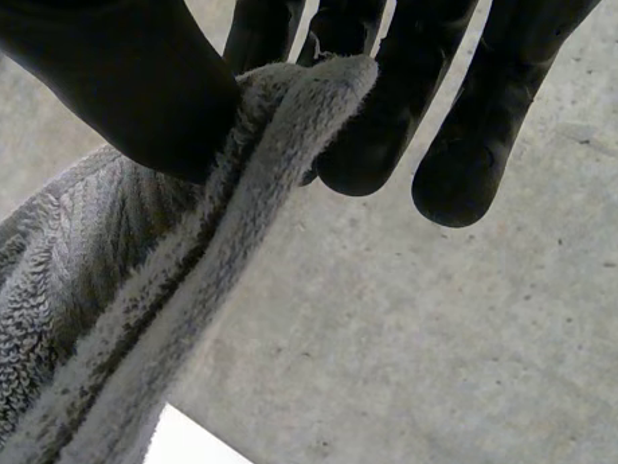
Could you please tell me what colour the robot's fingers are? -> Black
Please report the distance between the lens and the spot at (559, 354). Report lengths in mm. Digits only. -> 632
Find the real distance, not the image one, between the surface at (398, 275) and the surface at (270, 402). Report lengths in mm. Digits only. -> 245
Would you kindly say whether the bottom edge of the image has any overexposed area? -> Yes, a bright white patch
What's the z-distance of the surface at (390, 288) from the camera? Report lengths in mm. Digits only. -> 687
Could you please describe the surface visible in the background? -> It is a plain, speckled grey surface that looks like concrete.
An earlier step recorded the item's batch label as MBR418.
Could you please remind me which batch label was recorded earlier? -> MBR418
How far do you reckon the spot at (559, 354) is from the surface at (554, 394)? Report lengths in mm. Digits only. -> 48
